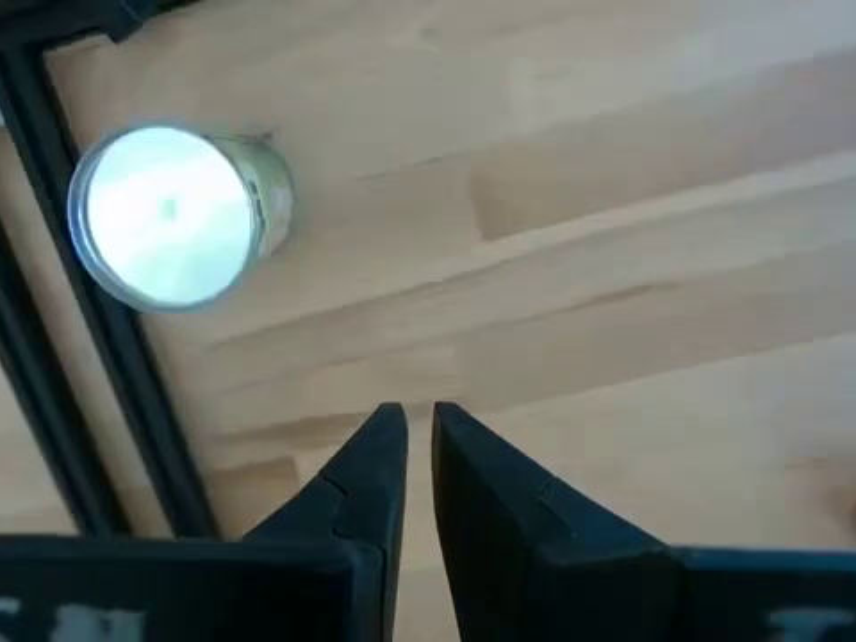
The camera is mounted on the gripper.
left or right of the gripper, the green-sided can seen at 175,214?
Left, as far as I can tell.
State the up/down offset of the green-sided can seen at 175,214 from the gripper's pointing line in the gripper's frame.
Should be 0.023 m up.
Distance the end effector must still advance to draw level with the green-sided can seen at 175,214?
That'd be 0.106 m.
